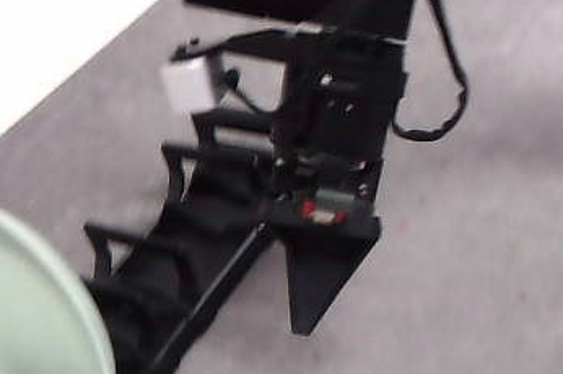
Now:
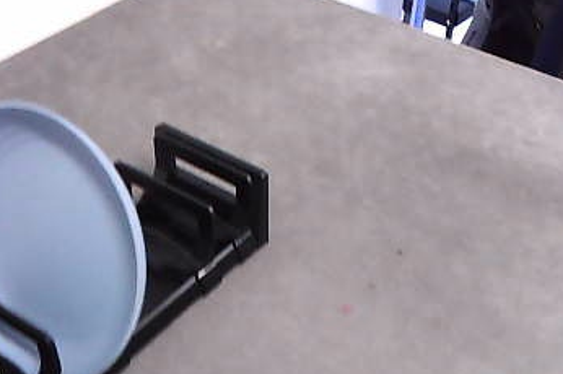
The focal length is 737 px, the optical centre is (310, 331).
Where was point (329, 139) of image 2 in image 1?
hidden
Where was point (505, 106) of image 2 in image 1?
[516, 12]
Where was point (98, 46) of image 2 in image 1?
[125, 63]
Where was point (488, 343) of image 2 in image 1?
[548, 222]
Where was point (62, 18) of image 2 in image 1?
[88, 47]
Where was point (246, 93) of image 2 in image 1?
hidden
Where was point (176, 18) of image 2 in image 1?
[188, 21]
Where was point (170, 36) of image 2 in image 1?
[186, 37]
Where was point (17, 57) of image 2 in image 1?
[56, 91]
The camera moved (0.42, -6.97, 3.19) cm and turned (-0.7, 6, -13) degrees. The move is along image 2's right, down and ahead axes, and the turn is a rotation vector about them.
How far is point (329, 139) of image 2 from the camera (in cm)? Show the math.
In image 1: hidden, so can't triangulate
Depth ≈ 78.9 cm
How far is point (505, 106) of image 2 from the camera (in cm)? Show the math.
In image 1: (516, 12)
Lens distortion: small
With the camera's turn undone = (516, 12) rotated by (0.7, -6, 13) degrees = (502, 55)
Parallax in y = 55 − 106 = -51 px
Pixels from centre = 55 − 331 = -276 px
Depth = (focal length × move down − pixels from centre × move ahead) ÷ parallax = (737 × (-6.97) − (-276) × 3.19) ÷ (-51) = (-5136.89 − (-880.44)) ÷ (-51) = -4256.45 ÷ (-51) = 83.5 cm
